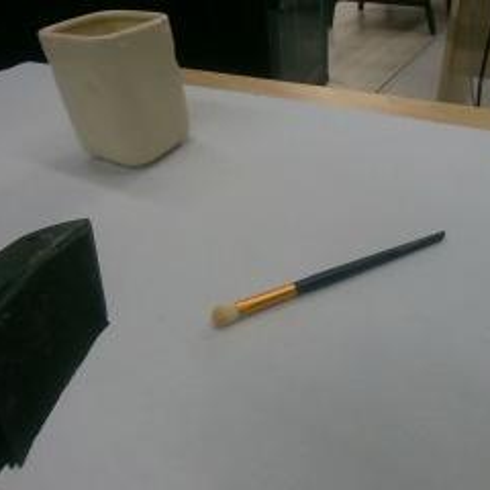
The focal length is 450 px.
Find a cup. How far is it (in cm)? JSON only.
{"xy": [119, 84], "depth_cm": 33.3}
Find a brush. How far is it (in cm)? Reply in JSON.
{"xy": [329, 278], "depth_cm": 26.1}
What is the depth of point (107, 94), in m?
0.34
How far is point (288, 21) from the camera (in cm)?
170.3
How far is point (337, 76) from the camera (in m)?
2.48
